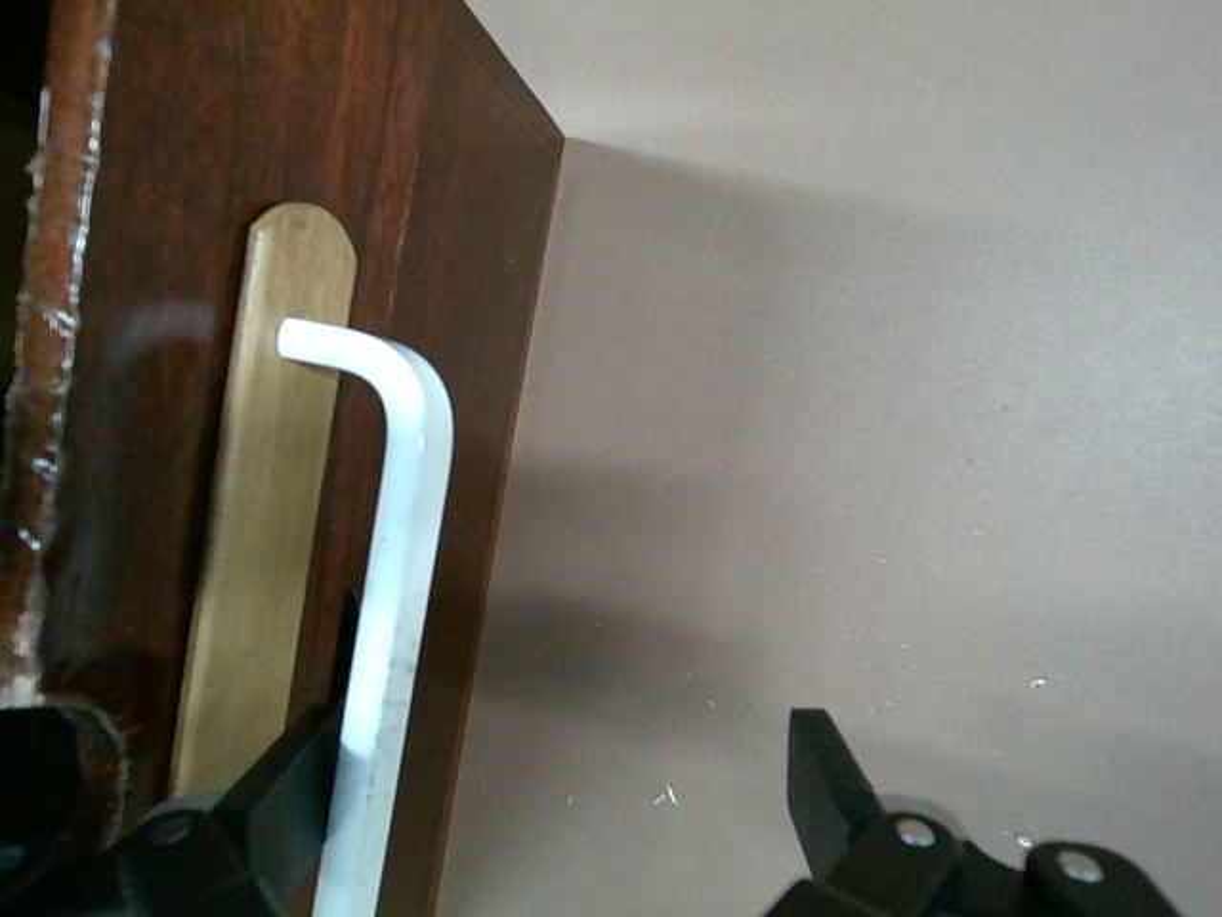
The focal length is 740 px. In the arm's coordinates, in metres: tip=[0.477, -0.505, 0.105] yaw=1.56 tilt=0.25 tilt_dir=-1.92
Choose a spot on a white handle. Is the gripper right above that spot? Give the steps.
White handle: pixel (392, 633)
Spot straight below the gripper: (660, 631)
Offset right in the picture: about -0.021 m
Offset up in the picture: about 0.033 m
Picture right, in the arm's axes = (cos(yaw), sin(yaw)) = (cos(1.56), sin(1.56)) = (0.011, 1.000)
Picture up, in the arm's axes = (-sin(yaw), cos(yaw)) = (-1.000, 0.011)
Move = offset right * picture right + offset up * picture up = -0.021 * (0.011, 1.000) + 0.033 * (-1.000, 0.011) = (-0.033, -0.021) m
Goal = tip + move = (0.477, -0.505) + (-0.033, -0.021) = (0.444, -0.526) m
Length of the move = sqrt((-0.033)^2 + (-0.021)^2) = 0.039 m
Lined up (within 0.02 m)? 0.039 >= 0.02, so no
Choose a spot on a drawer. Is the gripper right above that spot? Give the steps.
Drawer: pixel (251, 287)
Spot straight below the gripper: (660, 631)
Offset right in the picture: about -0.046 m
Offset up in the picture: about 0.096 m
Picture right, in the arm's axes = (cos(yaw), sin(yaw)) = (cos(1.56), sin(1.56)) = (0.011, 1.000)
Picture up, in the arm's axes = (-sin(yaw), cos(yaw)) = (-1.000, 0.011)
Move = offset right * picture right + offset up * picture up = -0.046 * (0.011, 1.000) + 0.096 * (-1.000, 0.011) = (-0.097, -0.045) m
Goal = tip + move = (0.477, -0.505) + (-0.097, -0.045) = (0.380, -0.550) m
Length of the move = sqrt((-0.097)^2 + (-0.045)^2) = 0.107 m
Lined up (within 0.02 m)? 0.107 >= 0.02, so no
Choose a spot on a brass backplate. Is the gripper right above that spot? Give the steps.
Brass backplate: pixel (270, 554)
Spot straight below the gripper: (660, 631)
Offset right in the picture: about -0.052 m
Offset up in the picture: about 0.045 m
Picture right, in the arm's axes = (cos(yaw), sin(yaw)) = (cos(1.56), sin(1.56)) = (0.011, 1.000)
Picture up, in the arm's axes = (-sin(yaw), cos(yaw)) = (-1.000, 0.011)
Move = offset right * picture right + offset up * picture up = -0.052 * (0.011, 1.000) + 0.045 * (-1.000, 0.011) = (-0.046, -0.052) m
Goal = tip + move = (0.477, -0.505) + (-0.046, -0.052) = (0.431, -0.557) m
Length of the move = sqrt((-0.046)^2 + (-0.052)^2) = 0.069 m
Lined up (within 0.02 m)? 0.069 >= 0.02, so no
